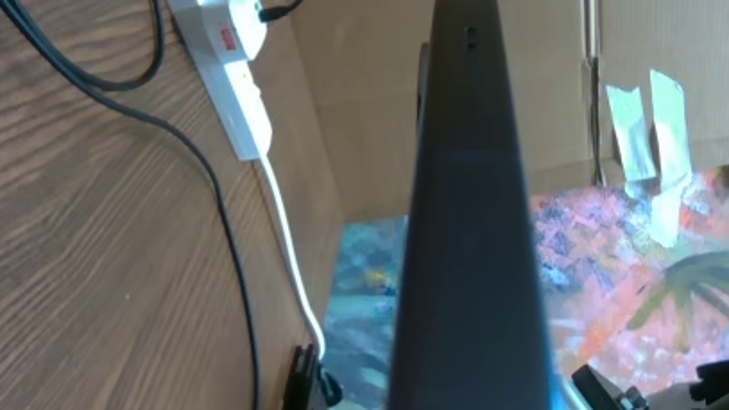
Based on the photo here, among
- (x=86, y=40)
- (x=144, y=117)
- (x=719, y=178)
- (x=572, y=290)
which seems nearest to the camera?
(x=86, y=40)

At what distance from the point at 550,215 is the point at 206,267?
0.720 meters

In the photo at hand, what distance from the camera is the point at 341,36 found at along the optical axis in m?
0.889

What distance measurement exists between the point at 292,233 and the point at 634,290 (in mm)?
739

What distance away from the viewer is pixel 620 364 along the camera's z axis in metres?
1.184

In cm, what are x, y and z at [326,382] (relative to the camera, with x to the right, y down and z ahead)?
(-4.0, 19.4, 63.3)

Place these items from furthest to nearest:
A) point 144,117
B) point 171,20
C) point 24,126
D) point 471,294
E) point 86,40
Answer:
point 171,20 → point 144,117 → point 86,40 → point 24,126 → point 471,294

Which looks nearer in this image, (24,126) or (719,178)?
(24,126)

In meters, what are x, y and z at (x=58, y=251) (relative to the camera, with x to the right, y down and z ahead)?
(-0.152, 0.024, 0.304)

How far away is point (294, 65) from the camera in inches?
33.82

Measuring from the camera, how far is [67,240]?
311 mm

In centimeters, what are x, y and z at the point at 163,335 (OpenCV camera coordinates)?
(-12.8, 8.4, 38.3)

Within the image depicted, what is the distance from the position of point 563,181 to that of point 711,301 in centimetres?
43.8

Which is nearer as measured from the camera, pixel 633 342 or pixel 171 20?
pixel 171 20

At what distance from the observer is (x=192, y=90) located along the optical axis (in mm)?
493

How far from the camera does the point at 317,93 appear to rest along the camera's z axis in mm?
931

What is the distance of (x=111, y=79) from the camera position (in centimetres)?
38.1

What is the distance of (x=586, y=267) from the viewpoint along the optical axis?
1.069 meters

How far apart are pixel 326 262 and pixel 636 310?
673mm

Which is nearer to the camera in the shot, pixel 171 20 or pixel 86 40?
pixel 86 40

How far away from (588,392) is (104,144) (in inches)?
12.53

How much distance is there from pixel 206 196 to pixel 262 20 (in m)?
0.155

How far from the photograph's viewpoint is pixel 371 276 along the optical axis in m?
1.105
